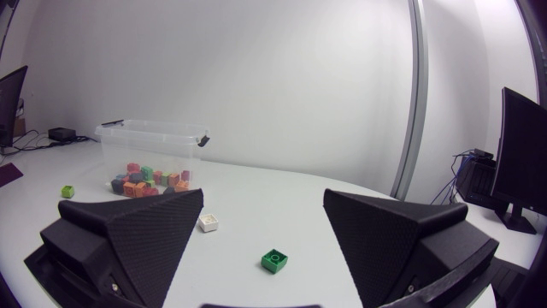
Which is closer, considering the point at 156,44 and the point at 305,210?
the point at 305,210

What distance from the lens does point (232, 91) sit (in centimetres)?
76.0

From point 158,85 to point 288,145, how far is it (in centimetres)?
63.5

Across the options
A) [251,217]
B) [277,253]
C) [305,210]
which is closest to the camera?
[277,253]

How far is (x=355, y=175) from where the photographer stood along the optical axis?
834mm

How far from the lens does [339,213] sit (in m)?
0.083

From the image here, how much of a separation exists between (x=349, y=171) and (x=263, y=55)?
63.1 centimetres

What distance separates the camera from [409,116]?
0.574m

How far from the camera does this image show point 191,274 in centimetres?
23.4

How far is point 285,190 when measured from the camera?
2.008 feet

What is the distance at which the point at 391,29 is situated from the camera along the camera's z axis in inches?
27.21

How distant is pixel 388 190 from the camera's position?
0.854 m

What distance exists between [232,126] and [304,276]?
2.081 feet

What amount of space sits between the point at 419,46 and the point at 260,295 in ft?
2.849

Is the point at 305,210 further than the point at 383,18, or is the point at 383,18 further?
the point at 383,18

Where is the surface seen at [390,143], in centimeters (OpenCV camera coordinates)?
(60.2, -0.4, 80.5)

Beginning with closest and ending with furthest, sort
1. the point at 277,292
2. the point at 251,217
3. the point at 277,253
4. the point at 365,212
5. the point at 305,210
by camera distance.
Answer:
the point at 365,212 → the point at 277,292 → the point at 277,253 → the point at 251,217 → the point at 305,210

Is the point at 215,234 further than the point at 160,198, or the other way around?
the point at 215,234

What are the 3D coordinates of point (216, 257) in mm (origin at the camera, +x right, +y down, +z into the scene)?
(-84, 194, 287)

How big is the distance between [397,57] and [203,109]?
3.085ft

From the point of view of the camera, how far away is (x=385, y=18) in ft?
2.231

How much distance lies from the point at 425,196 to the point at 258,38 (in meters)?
1.246

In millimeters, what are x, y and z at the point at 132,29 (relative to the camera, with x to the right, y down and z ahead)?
(-677, -580, 681)
